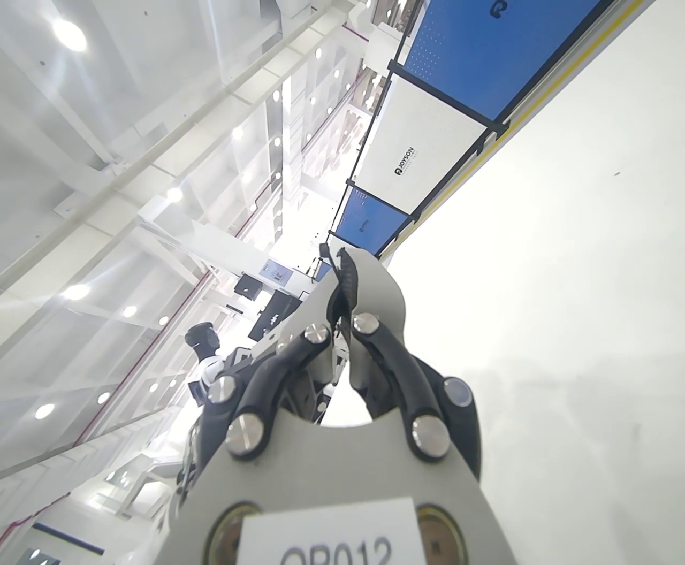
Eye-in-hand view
What's the depth to the spot at pixel 410,53?
Estimated at 1.82 meters.
What's the camera's distance to the spot at pixel 567,158?
Roughly 0.24 meters.
Give me the range from the camera to the spot at pixel 83,147.
Estimated at 4.24 meters.
Between the spot at pixel 177,251 and the spot at pixel 629,94, which is at greater depth?
That's the spot at pixel 177,251.
Which object has the greater depth, the spot at pixel 354,235 or the spot at pixel 463,70?
The spot at pixel 354,235, by depth.
